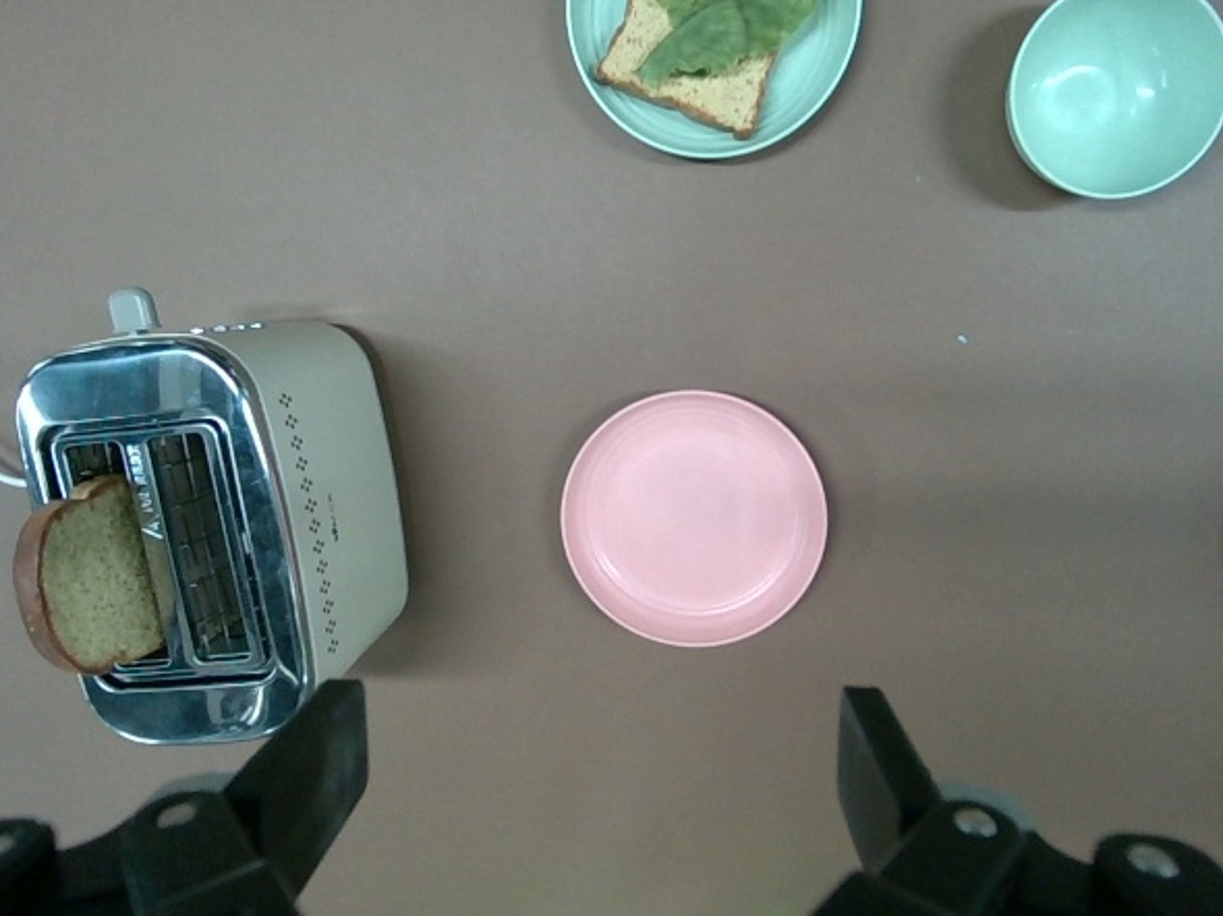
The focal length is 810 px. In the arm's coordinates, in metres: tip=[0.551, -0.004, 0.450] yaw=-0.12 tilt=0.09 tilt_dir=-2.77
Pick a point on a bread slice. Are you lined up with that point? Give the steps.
Bread slice: pixel (83, 589)
Spot straight below the gripper: (690, 431)
Gap right in the picture: about -0.328 m
Gap up in the picture: about -0.057 m
Picture right, in the arm's axes = (cos(yaw), sin(yaw)) = (cos(-0.12), sin(-0.12)) = (0.993, -0.120)
Picture up, in the arm's axes = (-sin(yaw), cos(yaw)) = (0.120, 0.993)
Move = gap right * picture right + gap up * picture up = -0.328 * (0.993, -0.120) + (-0.057) * (0.120, 0.993) = (-0.333, -0.017) m
New position = tip + move = (0.551, -0.004) + (-0.333, -0.017) = (0.218, -0.021) m
Length of the move = sqrt((-0.333)^2 + (-0.017)^2) = 0.333 m
Lined up (within 0.02 m)? 0.333 >= 0.02, so no
